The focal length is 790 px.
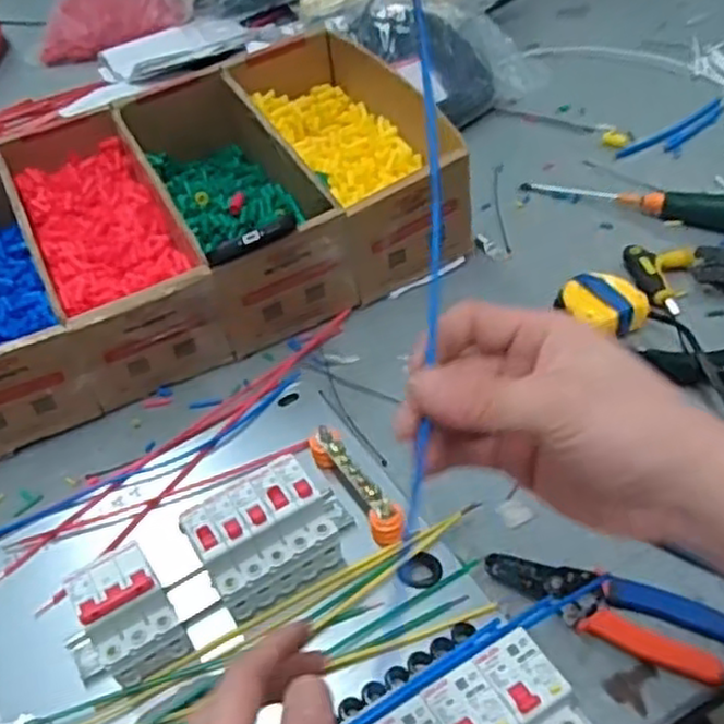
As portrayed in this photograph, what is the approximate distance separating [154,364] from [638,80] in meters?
0.704

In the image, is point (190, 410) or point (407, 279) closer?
point (190, 410)

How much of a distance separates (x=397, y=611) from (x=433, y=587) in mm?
31

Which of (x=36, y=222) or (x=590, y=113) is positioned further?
(x=590, y=113)

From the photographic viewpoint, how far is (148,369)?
2.262 ft

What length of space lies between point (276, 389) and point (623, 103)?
0.582 metres

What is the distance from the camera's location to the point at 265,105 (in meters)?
0.897

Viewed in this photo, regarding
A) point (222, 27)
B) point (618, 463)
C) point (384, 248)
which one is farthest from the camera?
point (222, 27)

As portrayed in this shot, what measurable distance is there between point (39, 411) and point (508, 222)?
1.633 feet

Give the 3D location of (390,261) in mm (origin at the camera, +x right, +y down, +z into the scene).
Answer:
(26, -94, 754)

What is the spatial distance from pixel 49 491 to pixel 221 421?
15.6 centimetres

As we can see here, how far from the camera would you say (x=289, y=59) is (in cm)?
89.5

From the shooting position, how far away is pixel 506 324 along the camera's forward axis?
37.2cm

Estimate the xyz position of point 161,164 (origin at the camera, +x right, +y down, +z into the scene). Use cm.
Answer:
(-22.3, -22.0, 87.7)

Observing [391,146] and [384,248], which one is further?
[391,146]

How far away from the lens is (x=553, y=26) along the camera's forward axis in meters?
1.137

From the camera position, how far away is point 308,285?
71.5cm

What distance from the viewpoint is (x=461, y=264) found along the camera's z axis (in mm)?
795

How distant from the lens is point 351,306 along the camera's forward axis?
2.498ft

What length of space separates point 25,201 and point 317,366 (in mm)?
356

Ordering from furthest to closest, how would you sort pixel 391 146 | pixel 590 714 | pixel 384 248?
pixel 391 146
pixel 384 248
pixel 590 714

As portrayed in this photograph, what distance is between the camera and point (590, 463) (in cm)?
33.1

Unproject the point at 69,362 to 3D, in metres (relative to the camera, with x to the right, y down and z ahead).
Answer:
(-0.243, 0.000, 0.641)
